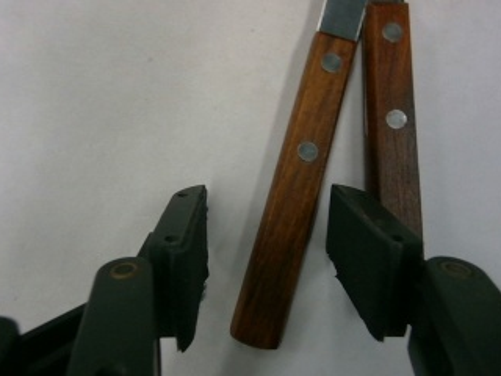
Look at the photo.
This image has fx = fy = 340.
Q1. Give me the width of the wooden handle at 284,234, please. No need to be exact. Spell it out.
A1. fourteen millimetres

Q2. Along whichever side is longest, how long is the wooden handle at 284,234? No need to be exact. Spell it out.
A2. one hundred one millimetres

